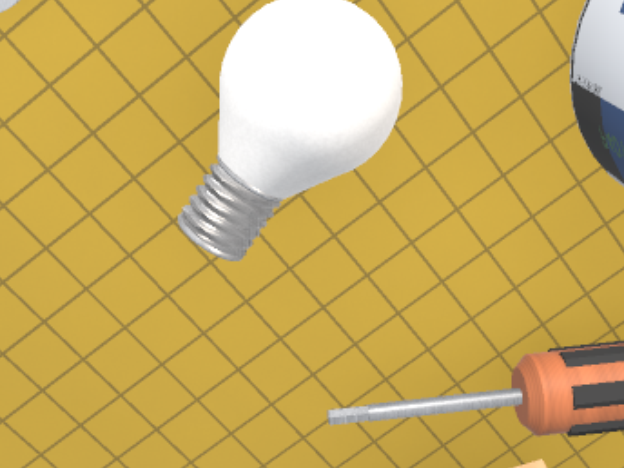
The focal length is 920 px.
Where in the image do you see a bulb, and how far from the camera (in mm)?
(292, 113), 170 mm

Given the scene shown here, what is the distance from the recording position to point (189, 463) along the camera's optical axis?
9.35 inches

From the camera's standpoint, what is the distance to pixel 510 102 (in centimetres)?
21.1

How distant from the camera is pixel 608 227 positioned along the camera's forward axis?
0.225 m

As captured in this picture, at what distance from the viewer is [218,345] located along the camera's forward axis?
226 millimetres

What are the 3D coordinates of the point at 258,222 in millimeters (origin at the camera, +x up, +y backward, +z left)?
(2, -192, 11)

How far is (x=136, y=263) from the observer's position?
216mm

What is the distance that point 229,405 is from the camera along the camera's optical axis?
23.2cm

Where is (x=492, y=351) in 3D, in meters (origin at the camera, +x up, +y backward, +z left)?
(-0.030, -0.234, -0.046)

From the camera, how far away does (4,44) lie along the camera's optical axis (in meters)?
0.195

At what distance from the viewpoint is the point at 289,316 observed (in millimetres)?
225

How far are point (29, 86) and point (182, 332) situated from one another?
0.068 meters
